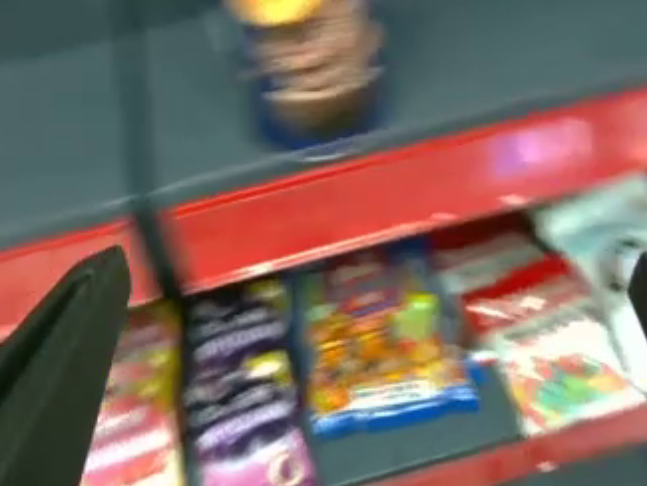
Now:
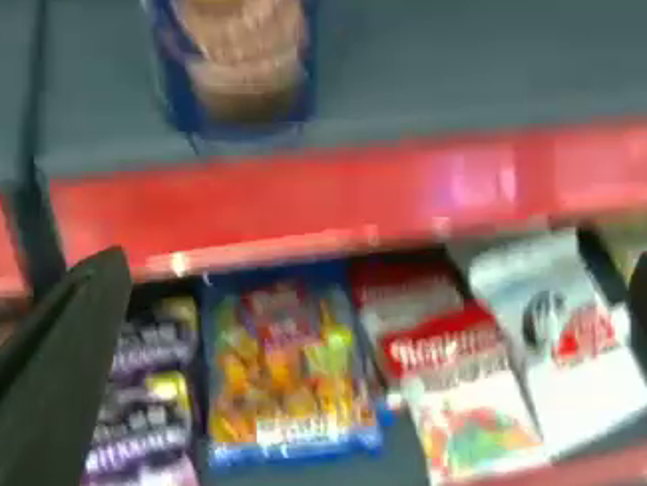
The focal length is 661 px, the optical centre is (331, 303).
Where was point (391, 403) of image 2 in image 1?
[478, 359]
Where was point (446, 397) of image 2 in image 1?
[533, 348]
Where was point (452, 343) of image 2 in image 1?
[534, 296]
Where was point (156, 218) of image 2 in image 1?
[260, 225]
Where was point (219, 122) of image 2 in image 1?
[304, 137]
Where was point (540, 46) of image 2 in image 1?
[596, 9]
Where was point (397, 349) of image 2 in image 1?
[479, 307]
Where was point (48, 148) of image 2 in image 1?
[159, 177]
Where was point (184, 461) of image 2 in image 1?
[291, 431]
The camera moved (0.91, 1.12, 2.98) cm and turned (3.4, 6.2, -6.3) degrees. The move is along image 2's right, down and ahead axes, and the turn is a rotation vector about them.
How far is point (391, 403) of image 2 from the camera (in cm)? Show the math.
Same point in image 1: (478, 359)
Lens distortion: small
Corrected for the turn = (478, 359) rotated by (-3.4, -6.2, 6.3) degrees = (396, 409)
Parallax in y = 409 − 403 = 6 px, too small to triangulate
Depth ≈ 65.8 cm
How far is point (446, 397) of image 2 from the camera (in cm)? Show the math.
Same point in image 1: (533, 348)
Lens distortion: small
Corrected for the turn = (533, 348) rotated by (-3.4, -6.2, 6.3) degrees = (450, 404)
Parallax in y = 404 − 397 = 7 px, too small to triangulate
Depth ≈ 64.3 cm
